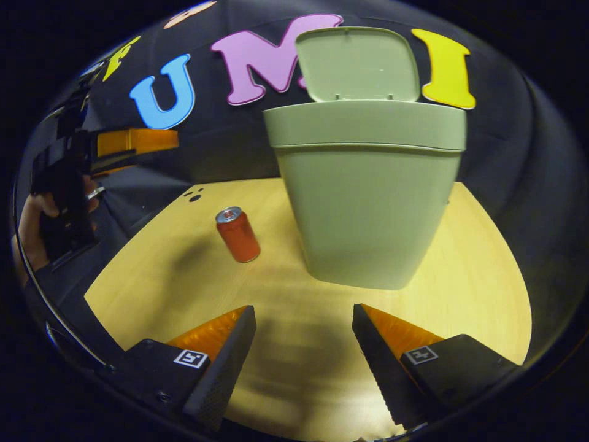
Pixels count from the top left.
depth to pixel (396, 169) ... 15.1 centimeters
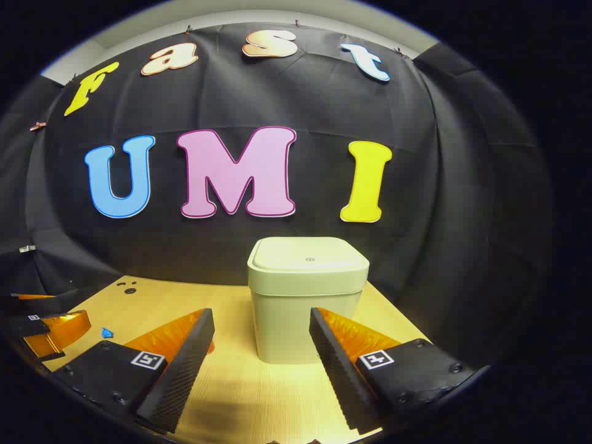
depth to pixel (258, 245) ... 39.6 centimeters
